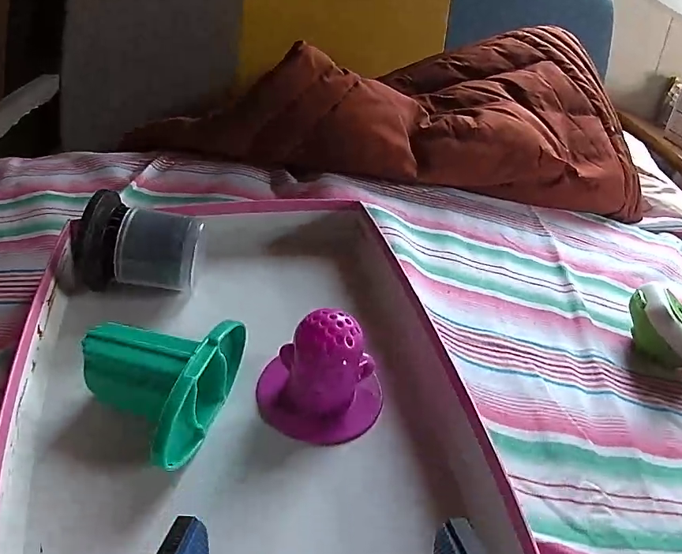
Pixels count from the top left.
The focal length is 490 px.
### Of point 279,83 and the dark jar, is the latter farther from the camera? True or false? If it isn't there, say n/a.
false

